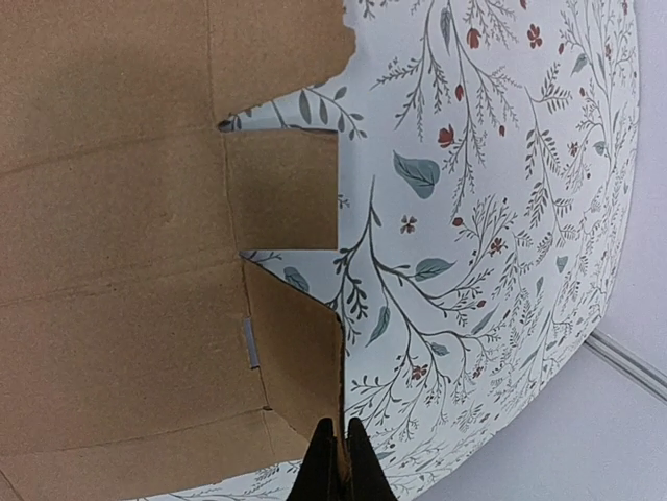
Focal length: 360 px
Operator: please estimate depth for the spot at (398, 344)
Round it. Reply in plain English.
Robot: The distance from the camera to the spot at (398, 344) is 22 cm.
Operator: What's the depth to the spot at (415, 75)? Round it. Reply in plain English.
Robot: Looking through the camera, the spot at (415, 75) is about 15 cm away.
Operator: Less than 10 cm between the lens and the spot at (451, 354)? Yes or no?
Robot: No
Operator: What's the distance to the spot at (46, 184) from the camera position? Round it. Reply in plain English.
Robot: The spot at (46, 184) is at a depth of 9 cm.
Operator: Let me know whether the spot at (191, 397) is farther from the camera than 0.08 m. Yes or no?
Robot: Yes
